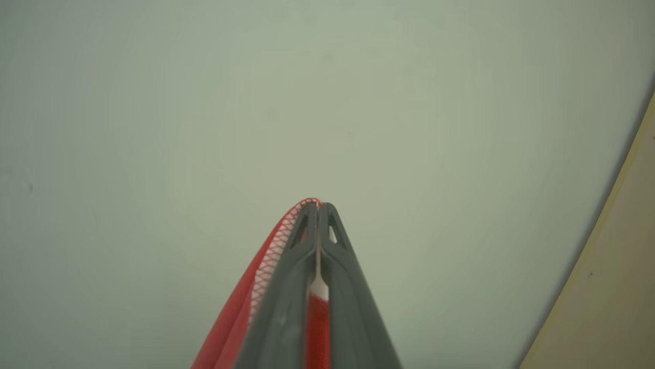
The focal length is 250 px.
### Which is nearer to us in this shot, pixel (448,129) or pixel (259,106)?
pixel (259,106)

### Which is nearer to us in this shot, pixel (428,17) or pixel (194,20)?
pixel (194,20)

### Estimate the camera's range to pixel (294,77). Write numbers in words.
thirty-eight centimetres

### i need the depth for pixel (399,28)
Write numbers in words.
thirty-nine centimetres

